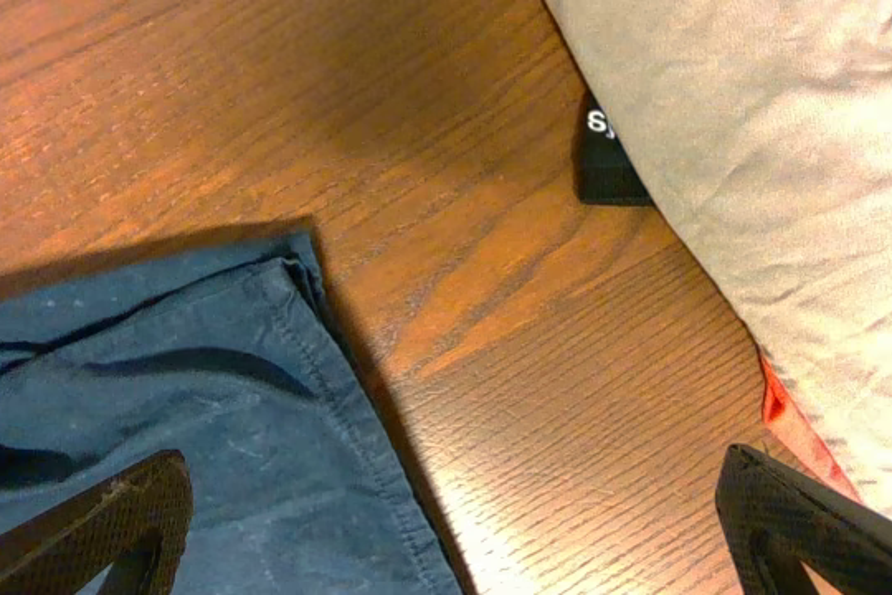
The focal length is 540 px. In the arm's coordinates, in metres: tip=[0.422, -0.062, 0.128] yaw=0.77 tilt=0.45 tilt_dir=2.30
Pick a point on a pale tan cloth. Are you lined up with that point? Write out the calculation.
Pale tan cloth: pixel (793, 108)
Where the gripper would land: (443, 383)
Gap right in the picture ≈ 0.137 m
Gap up in the picture ≈ 0.112 m
Picture right, in the arm's axes = (cos(yaw), sin(yaw)) = (cos(0.77), sin(0.77)) = (0.718, 0.696)
Picture up, in the arm's axes = (-sin(yaw), cos(yaw)) = (-0.696, 0.718)
Move = gap right × picture right + gap up × picture up = 0.137 × (0.718, 0.696) + 0.112 × (-0.696, 0.718) = (0.020, 0.176) m
New position = tip + move = (0.422, -0.062) + (0.020, 0.176) = (0.442, 0.114) m
Distance to move = √(0.020² + 0.176²) = 0.177 m
Lined up (within 0.02 m)? 0.177 ≥ 0.02, so no
